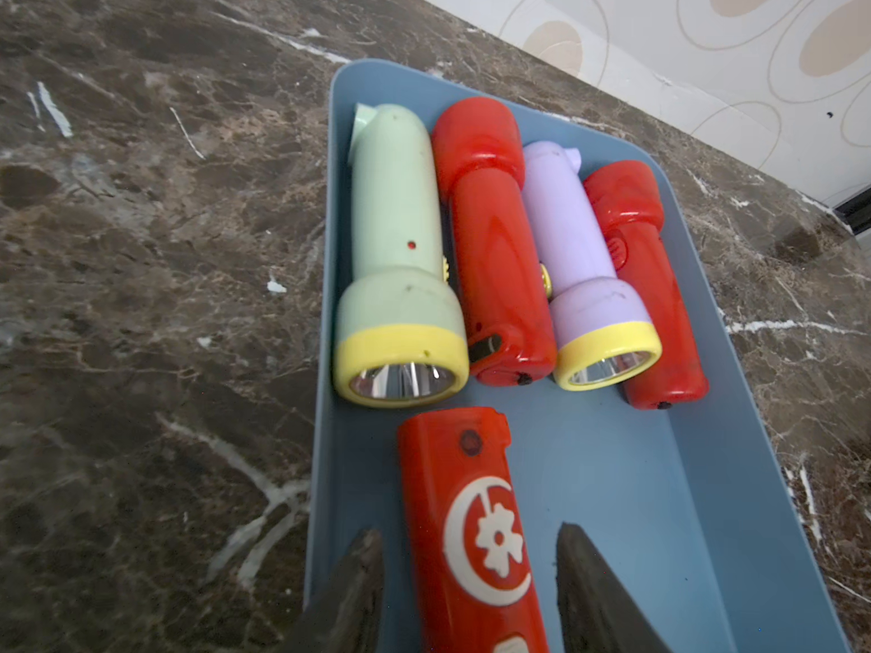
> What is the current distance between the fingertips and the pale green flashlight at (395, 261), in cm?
8.5 cm away.
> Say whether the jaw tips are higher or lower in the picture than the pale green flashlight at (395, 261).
In the picture, the jaw tips appear lower than the pale green flashlight at (395, 261).
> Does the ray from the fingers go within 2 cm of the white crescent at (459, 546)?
yes
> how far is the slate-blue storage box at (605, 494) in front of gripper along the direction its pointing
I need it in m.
0.059 m from the fingertips.
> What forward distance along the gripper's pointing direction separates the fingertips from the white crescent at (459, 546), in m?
About 0.007 m.
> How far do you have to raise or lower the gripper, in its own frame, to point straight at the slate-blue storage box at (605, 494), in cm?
Shift 4.8 cm down.
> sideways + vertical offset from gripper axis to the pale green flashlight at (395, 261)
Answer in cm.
The gripper should go 2.5 cm left and 5.0 cm up.
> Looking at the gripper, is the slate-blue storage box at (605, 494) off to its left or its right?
Right, no doubt.
